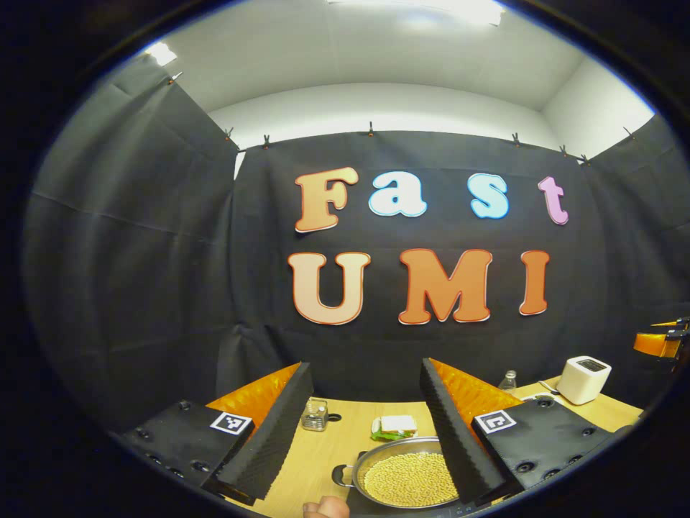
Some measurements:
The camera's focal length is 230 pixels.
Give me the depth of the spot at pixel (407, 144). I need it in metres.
0.894m from the camera.
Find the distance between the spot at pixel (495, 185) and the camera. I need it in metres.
Close to 0.795m.
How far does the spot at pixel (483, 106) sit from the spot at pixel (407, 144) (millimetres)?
roughly 983mm
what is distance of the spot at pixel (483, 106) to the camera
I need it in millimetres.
The camera is 1070mm from the spot at pixel (483, 106).
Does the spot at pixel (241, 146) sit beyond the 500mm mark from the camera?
yes
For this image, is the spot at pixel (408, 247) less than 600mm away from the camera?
no
